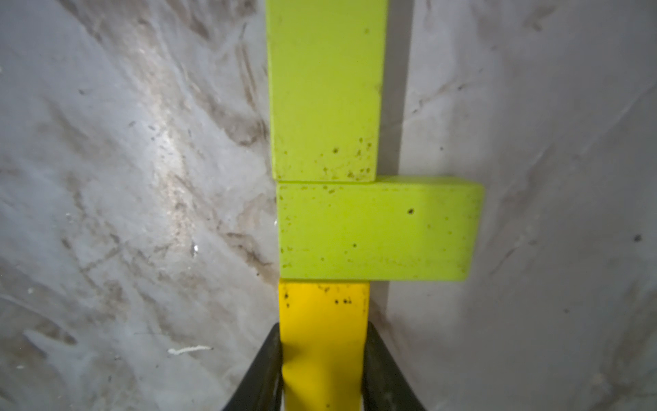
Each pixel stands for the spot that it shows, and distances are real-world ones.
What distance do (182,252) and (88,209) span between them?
0.115ft

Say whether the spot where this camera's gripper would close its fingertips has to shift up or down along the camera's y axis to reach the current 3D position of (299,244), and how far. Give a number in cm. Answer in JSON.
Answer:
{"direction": "up", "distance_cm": 3.9}

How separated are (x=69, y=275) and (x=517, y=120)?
0.171m

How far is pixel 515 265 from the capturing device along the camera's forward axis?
0.088 meters

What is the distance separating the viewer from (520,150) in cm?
7.7

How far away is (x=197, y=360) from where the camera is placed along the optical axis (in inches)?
3.96

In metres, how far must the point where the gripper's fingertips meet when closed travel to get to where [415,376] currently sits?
0.046

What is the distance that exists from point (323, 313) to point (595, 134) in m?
0.105

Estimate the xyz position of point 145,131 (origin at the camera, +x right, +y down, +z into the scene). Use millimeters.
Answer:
(-59, -22, 76)

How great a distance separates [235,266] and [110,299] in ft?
0.177

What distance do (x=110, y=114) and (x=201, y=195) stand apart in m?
0.036

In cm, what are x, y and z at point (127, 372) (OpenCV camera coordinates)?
(-8.8, 7.0, 10.2)

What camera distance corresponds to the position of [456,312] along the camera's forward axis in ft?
0.307

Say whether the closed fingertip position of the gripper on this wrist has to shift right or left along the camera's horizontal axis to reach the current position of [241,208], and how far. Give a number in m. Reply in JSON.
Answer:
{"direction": "left", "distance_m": 0.030}

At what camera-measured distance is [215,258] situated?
88 millimetres

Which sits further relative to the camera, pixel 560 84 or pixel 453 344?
pixel 453 344

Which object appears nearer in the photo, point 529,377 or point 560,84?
point 560,84

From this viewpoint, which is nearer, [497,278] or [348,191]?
[348,191]

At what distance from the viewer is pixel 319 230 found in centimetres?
6.9

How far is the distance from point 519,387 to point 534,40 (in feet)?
0.426

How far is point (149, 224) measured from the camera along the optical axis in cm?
8.5

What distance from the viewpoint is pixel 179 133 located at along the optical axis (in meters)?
0.076

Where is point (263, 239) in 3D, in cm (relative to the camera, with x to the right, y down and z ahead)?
(-2.2, 1.3, 8.6)

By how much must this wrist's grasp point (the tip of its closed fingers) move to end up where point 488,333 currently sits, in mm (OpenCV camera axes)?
(68, 0, 1)

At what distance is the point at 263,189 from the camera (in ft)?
0.265
